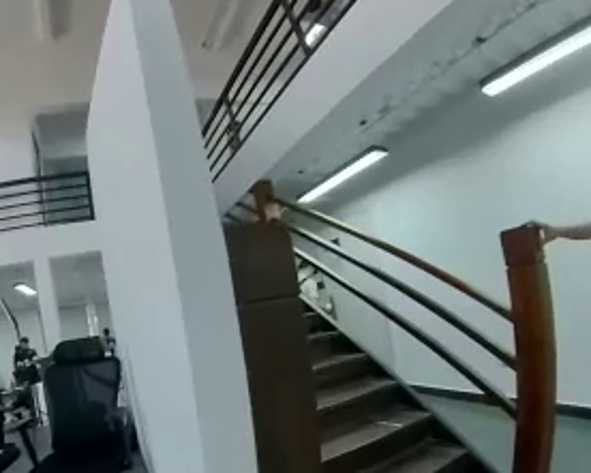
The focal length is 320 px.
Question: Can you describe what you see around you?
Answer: I see an indoor space with a dark staircase that has curved wooden and metal railings, next to white walls lit by long ceiling lights. A white wall or column stands to the left of the stairs, with a black office chair beyond it and a railed upper level above. A hand is resting on the wooden post at the right.

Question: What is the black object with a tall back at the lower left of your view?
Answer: It is a black office chair.

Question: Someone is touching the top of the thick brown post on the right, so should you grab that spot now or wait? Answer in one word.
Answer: Wait

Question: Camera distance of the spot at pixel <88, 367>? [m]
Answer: 1.53 metres

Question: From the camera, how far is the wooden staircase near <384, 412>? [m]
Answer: 1.72 metres

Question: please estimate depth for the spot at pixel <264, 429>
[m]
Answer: 0.51 metres

